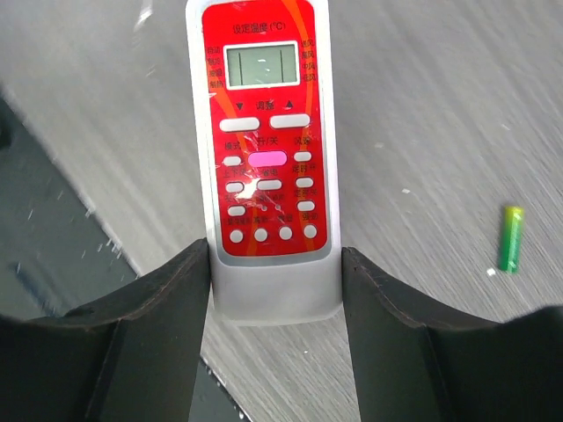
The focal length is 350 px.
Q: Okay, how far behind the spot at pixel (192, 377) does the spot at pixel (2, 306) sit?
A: 0.100 m
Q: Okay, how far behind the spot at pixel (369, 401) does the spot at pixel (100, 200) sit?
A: 0.118 m
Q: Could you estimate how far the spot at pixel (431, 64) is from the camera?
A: 0.218 m
